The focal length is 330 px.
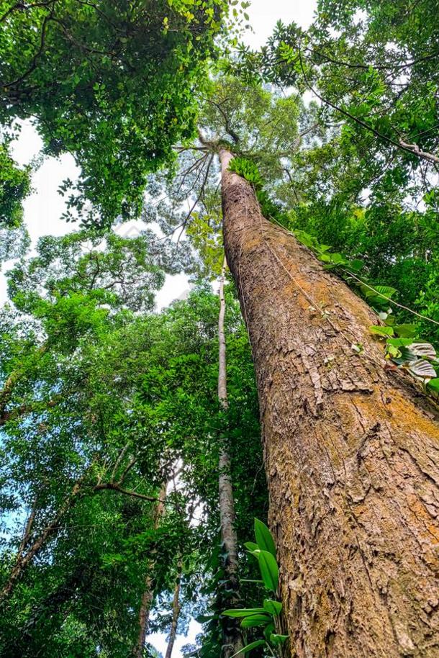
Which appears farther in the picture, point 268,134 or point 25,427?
point 268,134

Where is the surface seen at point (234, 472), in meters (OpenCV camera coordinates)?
(0.13, 1.17, 2.65)

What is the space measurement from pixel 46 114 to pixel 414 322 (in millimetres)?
4426

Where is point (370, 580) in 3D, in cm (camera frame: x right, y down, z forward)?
(29, 48, 62)

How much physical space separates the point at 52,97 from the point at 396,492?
4767 millimetres

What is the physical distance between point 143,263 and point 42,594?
870cm

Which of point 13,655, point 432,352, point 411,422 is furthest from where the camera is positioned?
point 13,655

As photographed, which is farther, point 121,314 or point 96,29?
point 121,314

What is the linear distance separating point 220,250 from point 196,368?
124 inches

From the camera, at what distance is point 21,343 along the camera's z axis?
258 inches

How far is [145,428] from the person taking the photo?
12.0 feet

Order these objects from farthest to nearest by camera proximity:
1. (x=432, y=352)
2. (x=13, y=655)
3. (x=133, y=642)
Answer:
(x=133, y=642), (x=13, y=655), (x=432, y=352)

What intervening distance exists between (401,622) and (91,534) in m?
6.00

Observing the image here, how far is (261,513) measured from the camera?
8.38 feet

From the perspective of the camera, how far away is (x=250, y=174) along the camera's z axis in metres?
3.32

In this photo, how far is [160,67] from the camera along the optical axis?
3627mm

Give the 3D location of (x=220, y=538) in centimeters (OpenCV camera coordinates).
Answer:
(1, 159, 247)

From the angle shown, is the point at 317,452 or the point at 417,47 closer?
the point at 317,452

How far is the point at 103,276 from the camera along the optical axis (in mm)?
10852

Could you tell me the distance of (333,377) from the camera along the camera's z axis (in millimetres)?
1078

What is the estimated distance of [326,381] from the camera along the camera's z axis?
1.08 metres

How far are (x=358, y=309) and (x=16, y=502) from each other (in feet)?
21.4

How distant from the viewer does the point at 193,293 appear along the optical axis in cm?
873
